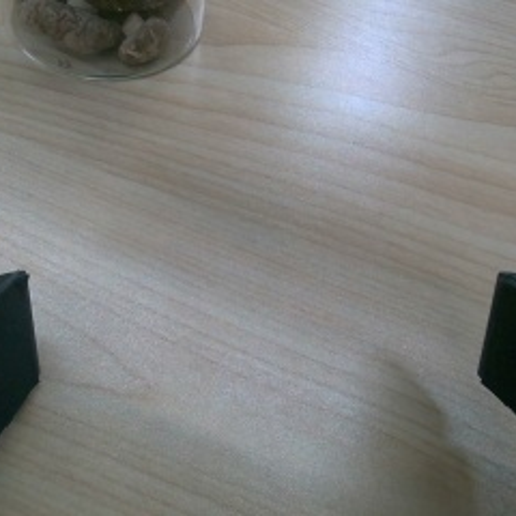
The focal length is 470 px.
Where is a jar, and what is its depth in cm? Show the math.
Location: (93, 37)
Edge pixels: (18, 39), (196, 39)
Size in pixels = 196 - 18 = 178 px
Real size ≈ 5.4 cm
Depth = focal length * real size / size in pixels = 470 * 5.4 / 178 = 14.3 cm
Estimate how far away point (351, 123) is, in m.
0.146
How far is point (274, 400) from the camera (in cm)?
10.0
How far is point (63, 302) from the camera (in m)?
0.105
